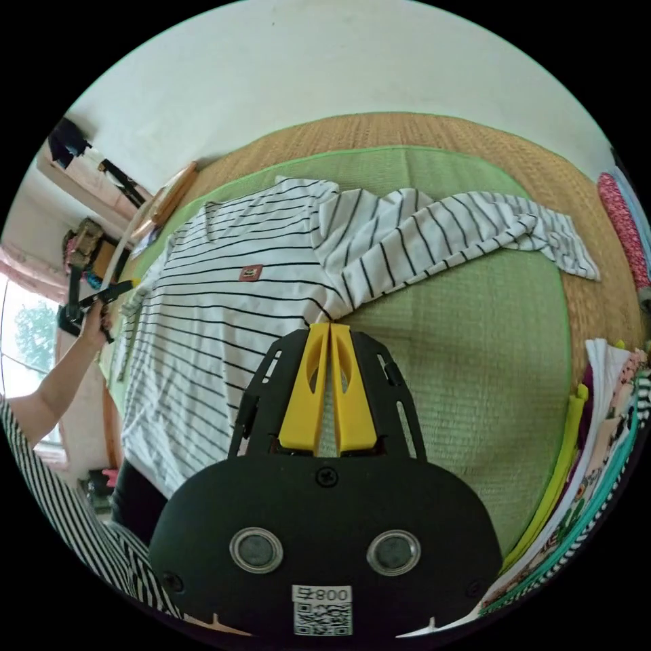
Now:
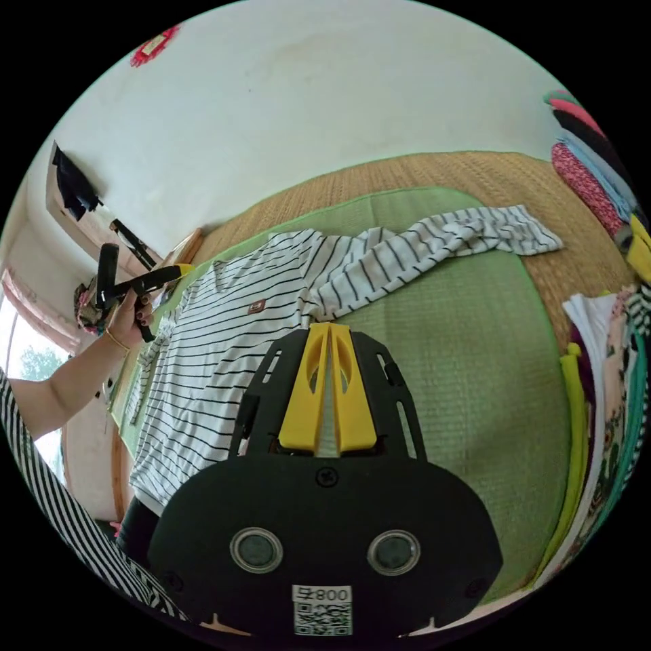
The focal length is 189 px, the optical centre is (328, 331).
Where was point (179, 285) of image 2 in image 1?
[166, 225]
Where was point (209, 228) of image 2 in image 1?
[205, 162]
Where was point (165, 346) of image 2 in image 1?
[148, 299]
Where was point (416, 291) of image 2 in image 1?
[454, 278]
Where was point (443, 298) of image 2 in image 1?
[482, 296]
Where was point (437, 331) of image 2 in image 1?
[469, 335]
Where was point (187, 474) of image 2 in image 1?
[178, 448]
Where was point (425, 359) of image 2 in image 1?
[451, 365]
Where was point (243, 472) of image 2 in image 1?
on the gripper
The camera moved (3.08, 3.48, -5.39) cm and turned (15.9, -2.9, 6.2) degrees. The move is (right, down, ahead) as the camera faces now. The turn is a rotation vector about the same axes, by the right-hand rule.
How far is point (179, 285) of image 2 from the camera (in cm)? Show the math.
In image 1: (166, 225)
Lens distortion: too large to triangulate
Estimated depth ≈ 74.4 cm
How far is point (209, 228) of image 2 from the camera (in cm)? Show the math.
In image 1: (205, 162)
Lens distortion: too large to triangulate
Estimated depth ≈ 89.8 cm
